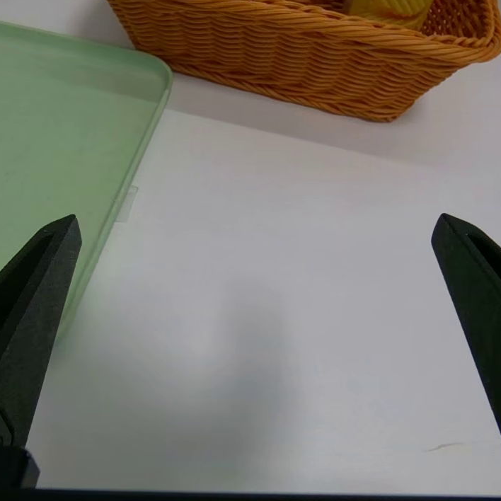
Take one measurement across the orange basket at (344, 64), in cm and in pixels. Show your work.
Real size ≈ 23.8 cm
Edge pixels: (158, 56), (496, 56)
Apparent size = 496 - 158 = 338 px
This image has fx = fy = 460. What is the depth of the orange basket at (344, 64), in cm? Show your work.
Depth = focal length * real size / apparent size = 460 * 23.8 / 338 = 32.4 cm
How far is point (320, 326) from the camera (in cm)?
25.8
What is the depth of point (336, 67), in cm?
32.2
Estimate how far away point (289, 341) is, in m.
0.251
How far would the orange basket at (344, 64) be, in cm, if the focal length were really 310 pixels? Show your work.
Depth = focal length * real size / apparent size = 310 * 23.8 / 338 = 21.8 cm
